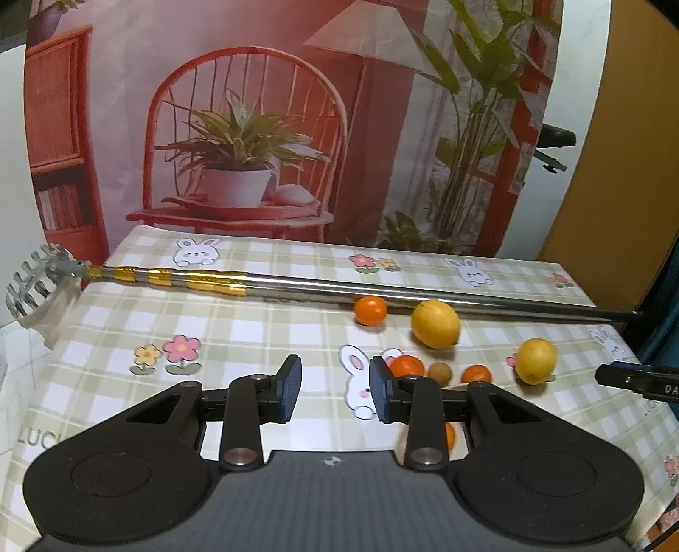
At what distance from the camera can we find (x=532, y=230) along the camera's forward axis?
0.978 metres

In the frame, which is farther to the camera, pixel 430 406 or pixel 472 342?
pixel 472 342

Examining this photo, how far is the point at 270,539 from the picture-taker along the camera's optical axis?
0.126 feet

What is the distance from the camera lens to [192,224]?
599 millimetres

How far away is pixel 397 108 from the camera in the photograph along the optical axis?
52.0 cm

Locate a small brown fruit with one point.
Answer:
(439, 373)

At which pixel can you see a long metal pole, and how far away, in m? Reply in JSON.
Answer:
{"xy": [340, 289], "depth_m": 0.368}

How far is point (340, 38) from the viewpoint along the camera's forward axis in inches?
16.61

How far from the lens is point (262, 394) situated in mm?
98

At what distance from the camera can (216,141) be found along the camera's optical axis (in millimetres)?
506

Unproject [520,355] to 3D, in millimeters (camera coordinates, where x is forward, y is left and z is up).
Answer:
(304, -209, -75)

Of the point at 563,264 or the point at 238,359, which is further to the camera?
the point at 563,264

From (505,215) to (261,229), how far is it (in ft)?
1.946

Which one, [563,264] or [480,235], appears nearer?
[563,264]

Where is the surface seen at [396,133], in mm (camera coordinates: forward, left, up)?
(553, -122, 298)

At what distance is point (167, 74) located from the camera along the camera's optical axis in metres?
0.402

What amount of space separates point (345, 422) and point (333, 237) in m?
0.478

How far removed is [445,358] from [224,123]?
0.513 m

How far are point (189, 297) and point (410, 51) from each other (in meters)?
0.549

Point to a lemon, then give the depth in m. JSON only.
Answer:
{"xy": [436, 324], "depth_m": 0.321}
